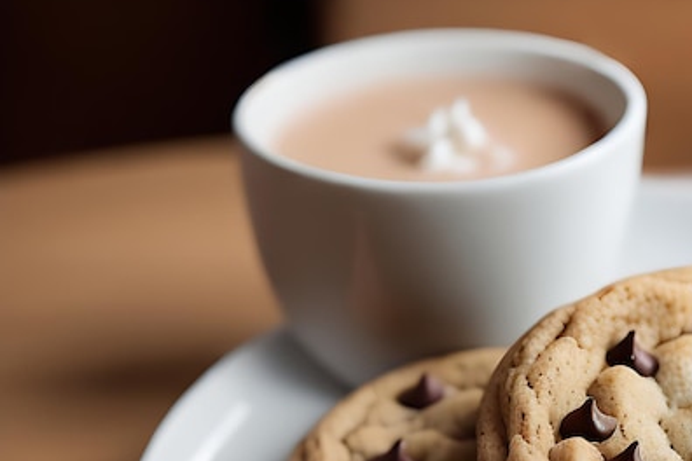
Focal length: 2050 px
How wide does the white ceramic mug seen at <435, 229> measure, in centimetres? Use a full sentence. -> For the white ceramic mug seen at <435, 229>, the width is 8.1 centimetres.
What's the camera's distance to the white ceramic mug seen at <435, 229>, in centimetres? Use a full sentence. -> The white ceramic mug seen at <435, 229> sits 41.2 centimetres from the camera.
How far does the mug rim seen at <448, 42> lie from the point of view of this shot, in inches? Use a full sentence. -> The camera is separated from the mug rim seen at <448, 42> by 18.4 inches.
